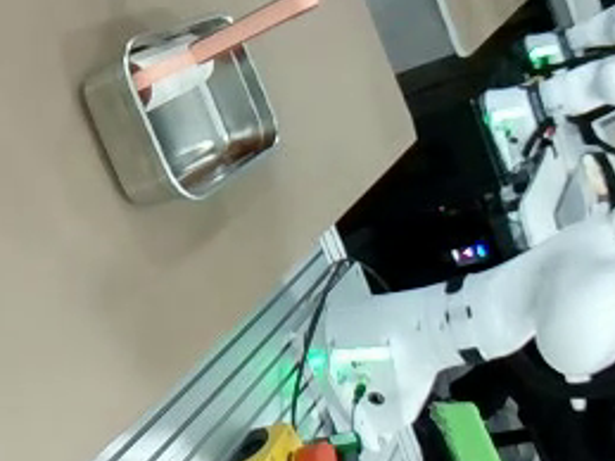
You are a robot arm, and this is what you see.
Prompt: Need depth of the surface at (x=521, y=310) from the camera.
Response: 40.7 in

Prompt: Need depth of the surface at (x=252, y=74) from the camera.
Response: 29.2 in

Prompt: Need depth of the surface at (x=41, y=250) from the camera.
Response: 21.6 in

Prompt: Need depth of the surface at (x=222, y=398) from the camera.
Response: 37.0 in

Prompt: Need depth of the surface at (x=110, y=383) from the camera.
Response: 22.7 in

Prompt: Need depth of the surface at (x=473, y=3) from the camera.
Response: 88.8 in

